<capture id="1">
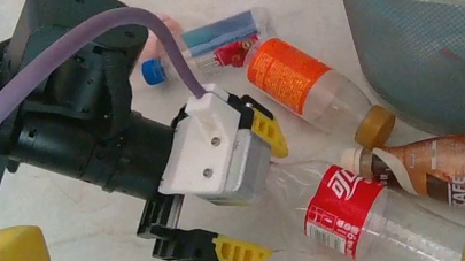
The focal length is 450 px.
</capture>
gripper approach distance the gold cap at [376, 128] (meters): 0.272
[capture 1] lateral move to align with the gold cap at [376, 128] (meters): right 0.111
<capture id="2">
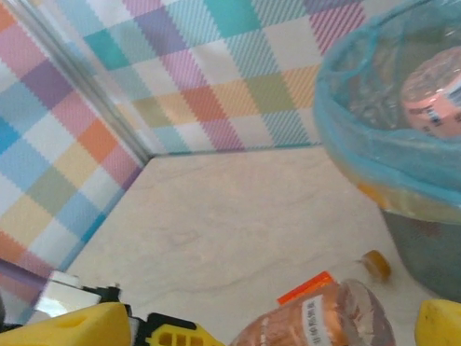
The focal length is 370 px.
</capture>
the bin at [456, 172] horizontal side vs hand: right
